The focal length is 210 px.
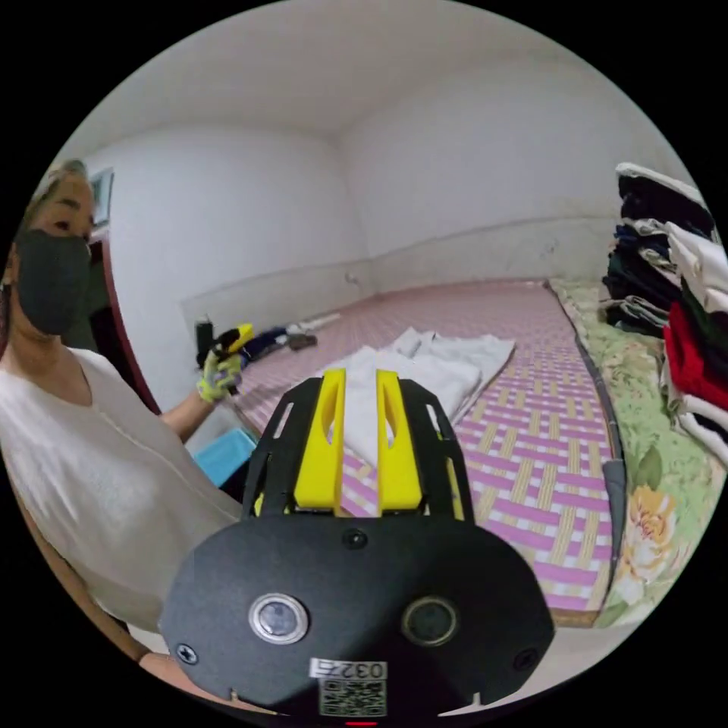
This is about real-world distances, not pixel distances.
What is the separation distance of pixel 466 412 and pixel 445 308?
1.02 m

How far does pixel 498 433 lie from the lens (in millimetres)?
268

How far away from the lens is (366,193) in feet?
6.30

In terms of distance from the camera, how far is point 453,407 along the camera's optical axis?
32.0 centimetres

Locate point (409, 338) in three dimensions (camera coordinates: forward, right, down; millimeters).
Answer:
(694, 151, -115)

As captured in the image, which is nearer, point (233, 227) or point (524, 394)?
point (524, 394)

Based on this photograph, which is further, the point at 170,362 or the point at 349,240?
the point at 349,240

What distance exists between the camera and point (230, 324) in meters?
1.47

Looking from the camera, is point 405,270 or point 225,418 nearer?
point 225,418

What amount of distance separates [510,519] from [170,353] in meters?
1.91

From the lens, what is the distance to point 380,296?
2.42 metres

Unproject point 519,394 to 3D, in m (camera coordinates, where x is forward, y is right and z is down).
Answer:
(0.328, 0.282, 0.038)

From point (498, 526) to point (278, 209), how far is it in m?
2.36

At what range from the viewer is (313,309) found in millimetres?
2002

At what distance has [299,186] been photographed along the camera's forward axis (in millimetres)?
1638

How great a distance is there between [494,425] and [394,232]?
7.700ft

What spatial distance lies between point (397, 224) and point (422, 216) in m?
0.30

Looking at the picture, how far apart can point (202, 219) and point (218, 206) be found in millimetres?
174

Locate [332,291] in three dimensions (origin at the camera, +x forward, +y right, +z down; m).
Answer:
(2.122, -0.317, -0.845)

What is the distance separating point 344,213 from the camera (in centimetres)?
204.5

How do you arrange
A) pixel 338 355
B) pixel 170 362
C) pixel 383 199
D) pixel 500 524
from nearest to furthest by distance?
pixel 500 524 < pixel 338 355 < pixel 170 362 < pixel 383 199

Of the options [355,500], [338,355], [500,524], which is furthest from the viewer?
[338,355]

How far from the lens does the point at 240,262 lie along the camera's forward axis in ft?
4.80
